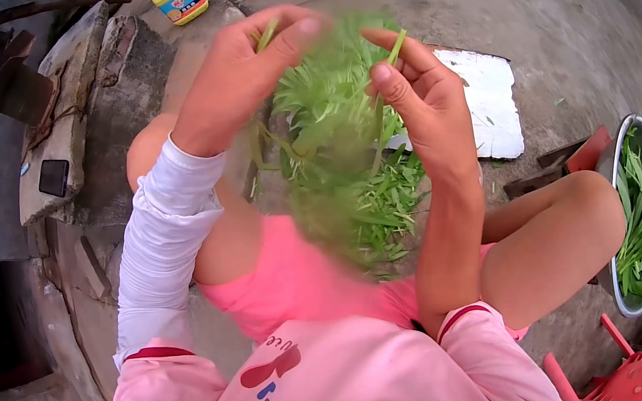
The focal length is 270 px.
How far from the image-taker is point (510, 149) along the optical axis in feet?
1.919

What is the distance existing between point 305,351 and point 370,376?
0.071 m

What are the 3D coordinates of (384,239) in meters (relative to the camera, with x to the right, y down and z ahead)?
(0.149, 0.093, 0.625)

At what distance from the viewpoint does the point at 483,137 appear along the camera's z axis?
0.600 metres

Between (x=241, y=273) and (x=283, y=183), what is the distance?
1.335 feet

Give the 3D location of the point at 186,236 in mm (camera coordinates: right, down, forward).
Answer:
(-111, 30, 201)

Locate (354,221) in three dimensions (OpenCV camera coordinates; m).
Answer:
(0.081, 0.050, 0.639)

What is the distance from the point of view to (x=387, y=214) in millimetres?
617

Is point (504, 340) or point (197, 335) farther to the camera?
point (197, 335)

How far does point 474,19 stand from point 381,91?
81.1cm

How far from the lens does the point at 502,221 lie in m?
0.319

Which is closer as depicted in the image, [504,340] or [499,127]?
[504,340]

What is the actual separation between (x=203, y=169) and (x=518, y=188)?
665 mm

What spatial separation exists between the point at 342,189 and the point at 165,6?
78.6 cm

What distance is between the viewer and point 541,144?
1.943 ft

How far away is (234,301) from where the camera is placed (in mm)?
311

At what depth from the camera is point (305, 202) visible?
2.223ft

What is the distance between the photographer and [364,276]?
2.127 feet

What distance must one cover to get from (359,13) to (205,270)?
2.261 feet

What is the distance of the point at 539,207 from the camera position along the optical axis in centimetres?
25.3
